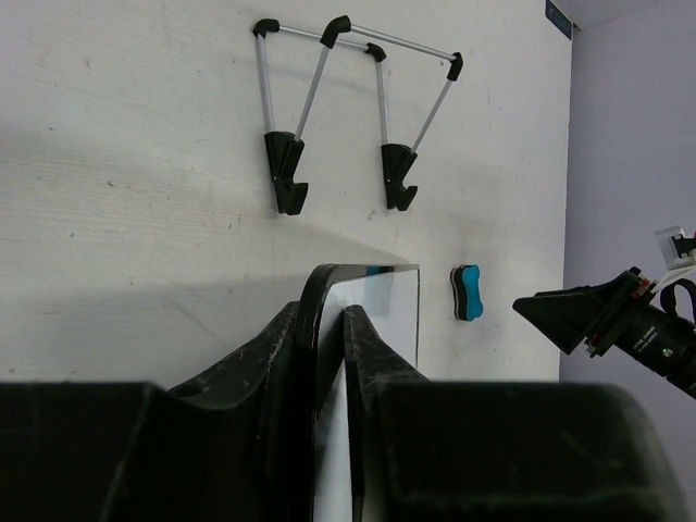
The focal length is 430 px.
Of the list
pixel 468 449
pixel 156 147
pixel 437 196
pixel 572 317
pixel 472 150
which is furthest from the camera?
pixel 472 150

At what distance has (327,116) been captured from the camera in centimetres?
42.0

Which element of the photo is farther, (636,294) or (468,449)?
(636,294)

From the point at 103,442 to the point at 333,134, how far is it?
1.373ft

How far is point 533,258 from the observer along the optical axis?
70.8cm

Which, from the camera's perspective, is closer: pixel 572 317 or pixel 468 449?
pixel 468 449

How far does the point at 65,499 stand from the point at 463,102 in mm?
613

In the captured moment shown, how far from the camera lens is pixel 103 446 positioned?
1.23 inches

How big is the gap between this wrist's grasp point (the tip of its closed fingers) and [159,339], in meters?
0.222

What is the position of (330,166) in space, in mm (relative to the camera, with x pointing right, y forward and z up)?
(-10, 424, 97)

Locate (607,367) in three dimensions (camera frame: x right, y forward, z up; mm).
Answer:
(489, 772, -186)

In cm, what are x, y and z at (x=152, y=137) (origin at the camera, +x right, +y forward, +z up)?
(-13.9, 31.5, 9.5)

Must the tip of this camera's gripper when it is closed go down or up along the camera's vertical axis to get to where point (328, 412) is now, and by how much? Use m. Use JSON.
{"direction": "down", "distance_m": 0.028}

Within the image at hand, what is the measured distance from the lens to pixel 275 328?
0.116 metres

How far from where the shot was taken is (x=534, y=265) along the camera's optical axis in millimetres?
712

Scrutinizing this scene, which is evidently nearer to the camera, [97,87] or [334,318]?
[334,318]

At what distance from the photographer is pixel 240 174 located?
0.362 m

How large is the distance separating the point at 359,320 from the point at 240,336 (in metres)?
0.262

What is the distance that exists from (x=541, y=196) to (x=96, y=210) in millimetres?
670

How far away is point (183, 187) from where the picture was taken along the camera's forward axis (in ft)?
1.085

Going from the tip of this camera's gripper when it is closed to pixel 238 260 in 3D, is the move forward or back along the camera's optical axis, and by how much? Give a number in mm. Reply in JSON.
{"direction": "forward", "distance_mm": 214}

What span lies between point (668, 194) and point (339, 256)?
2.056 feet

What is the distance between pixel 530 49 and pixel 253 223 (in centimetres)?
58.2

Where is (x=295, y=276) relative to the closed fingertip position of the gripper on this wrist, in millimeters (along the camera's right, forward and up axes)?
(-37, 253, 6)

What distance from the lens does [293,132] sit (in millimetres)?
394

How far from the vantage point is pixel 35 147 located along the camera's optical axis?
26.9cm

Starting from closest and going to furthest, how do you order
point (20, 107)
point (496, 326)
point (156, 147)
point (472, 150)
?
point (20, 107) < point (156, 147) < point (472, 150) < point (496, 326)
